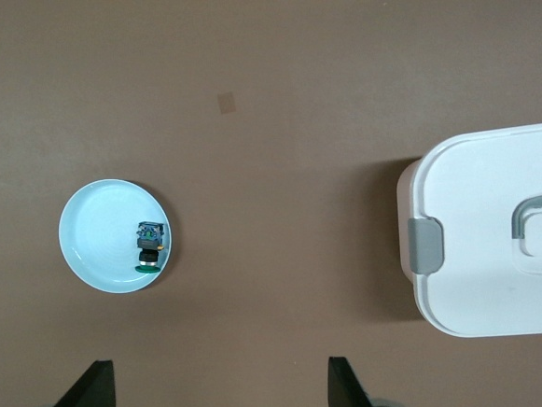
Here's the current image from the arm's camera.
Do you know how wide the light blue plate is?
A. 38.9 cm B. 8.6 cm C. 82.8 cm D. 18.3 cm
D
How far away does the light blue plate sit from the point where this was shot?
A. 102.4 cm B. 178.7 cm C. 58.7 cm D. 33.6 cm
C
